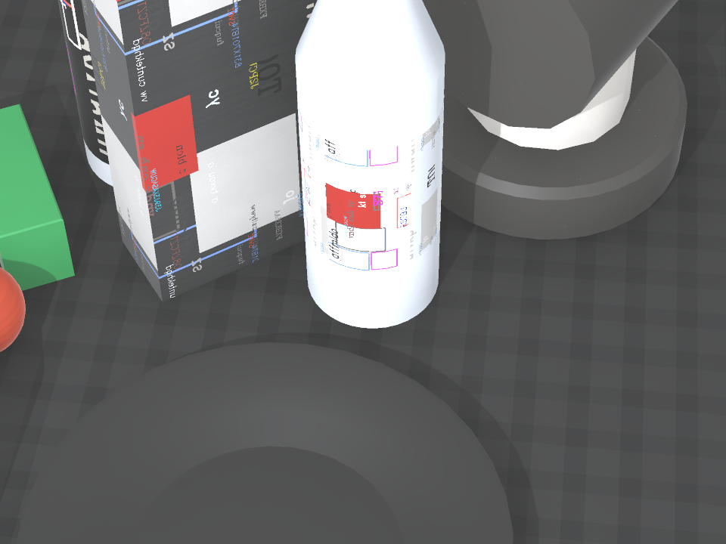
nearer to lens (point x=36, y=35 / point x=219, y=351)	point x=219, y=351
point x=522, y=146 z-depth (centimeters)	84.7
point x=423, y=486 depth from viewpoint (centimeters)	75.7
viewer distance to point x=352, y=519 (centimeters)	75.5
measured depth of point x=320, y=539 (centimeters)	74.9
